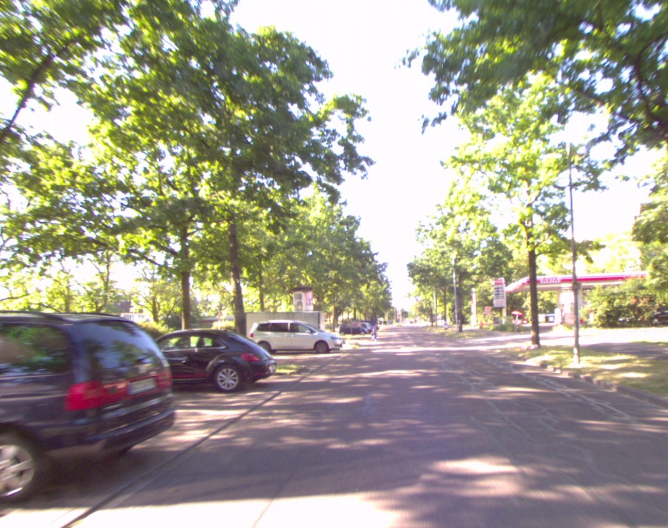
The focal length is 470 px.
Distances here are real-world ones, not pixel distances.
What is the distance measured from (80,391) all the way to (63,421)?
29 centimetres

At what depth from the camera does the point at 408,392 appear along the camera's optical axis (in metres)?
10.4

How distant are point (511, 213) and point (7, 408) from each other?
17.8 meters

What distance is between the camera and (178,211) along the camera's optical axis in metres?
12.5

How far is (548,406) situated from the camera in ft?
26.1

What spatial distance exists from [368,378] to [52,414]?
9652mm

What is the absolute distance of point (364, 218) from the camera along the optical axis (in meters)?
60.4

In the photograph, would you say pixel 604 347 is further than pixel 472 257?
No

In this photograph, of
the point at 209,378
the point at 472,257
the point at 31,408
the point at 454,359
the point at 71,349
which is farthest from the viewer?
the point at 472,257

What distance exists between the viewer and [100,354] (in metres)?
5.00

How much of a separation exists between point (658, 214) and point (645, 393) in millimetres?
9303

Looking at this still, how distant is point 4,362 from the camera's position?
183 inches

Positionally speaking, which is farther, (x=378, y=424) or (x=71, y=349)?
(x=378, y=424)

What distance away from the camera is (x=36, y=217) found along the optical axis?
17199 mm

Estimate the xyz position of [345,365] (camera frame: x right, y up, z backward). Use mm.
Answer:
(528, -3842, -17497)

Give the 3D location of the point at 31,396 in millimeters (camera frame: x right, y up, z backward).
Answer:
(-2653, -1211, -4504)

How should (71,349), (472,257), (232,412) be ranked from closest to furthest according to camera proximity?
(71,349) → (232,412) → (472,257)

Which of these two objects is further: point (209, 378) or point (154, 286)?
point (154, 286)

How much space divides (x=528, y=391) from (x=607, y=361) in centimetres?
550

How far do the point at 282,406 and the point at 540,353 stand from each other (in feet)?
38.2

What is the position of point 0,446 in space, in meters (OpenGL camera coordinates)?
(-3.05, -1.73, -4.67)

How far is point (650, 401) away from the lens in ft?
25.7

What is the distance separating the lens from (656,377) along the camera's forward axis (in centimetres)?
959
